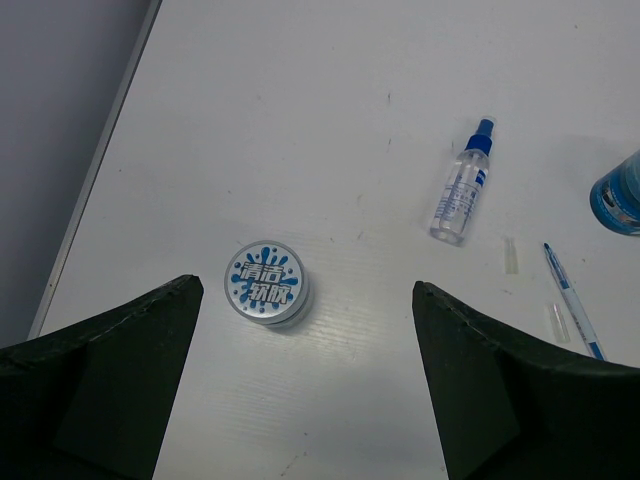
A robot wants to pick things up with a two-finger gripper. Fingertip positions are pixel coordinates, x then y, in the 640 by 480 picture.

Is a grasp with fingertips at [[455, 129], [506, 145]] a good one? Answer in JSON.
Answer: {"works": false, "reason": "off_balance"}

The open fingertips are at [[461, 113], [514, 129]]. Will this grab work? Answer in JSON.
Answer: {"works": false, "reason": "slips"}

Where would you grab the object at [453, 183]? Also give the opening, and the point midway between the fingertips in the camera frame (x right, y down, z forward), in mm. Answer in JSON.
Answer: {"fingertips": [[439, 171], [491, 189]], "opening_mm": 52, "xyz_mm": [140, -61, 379]}

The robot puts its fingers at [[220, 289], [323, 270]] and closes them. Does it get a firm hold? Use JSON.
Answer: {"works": true}

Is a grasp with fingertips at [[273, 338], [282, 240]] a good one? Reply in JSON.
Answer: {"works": true}

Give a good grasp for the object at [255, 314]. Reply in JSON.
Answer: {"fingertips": [[236, 324], [307, 251]]}

